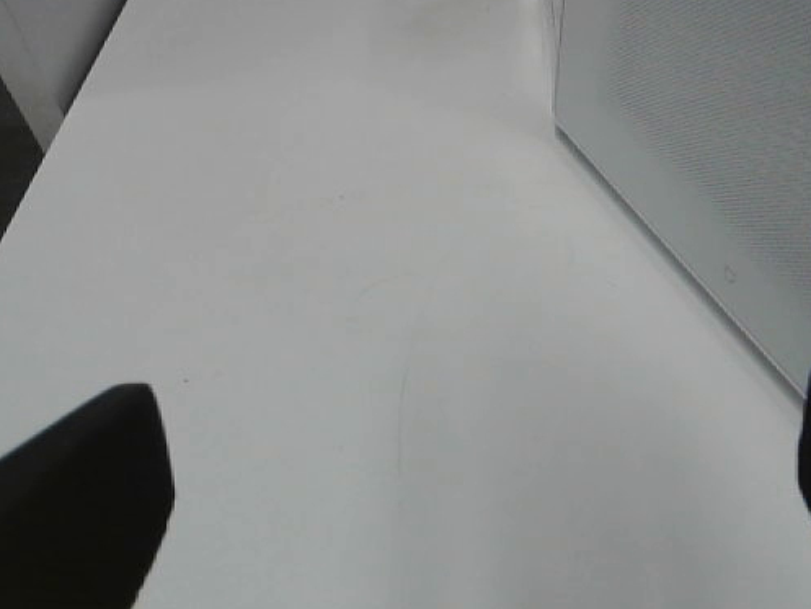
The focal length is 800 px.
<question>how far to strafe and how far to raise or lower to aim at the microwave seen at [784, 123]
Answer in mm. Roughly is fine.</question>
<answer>Right: 133 millimetres, up: 5 millimetres</answer>
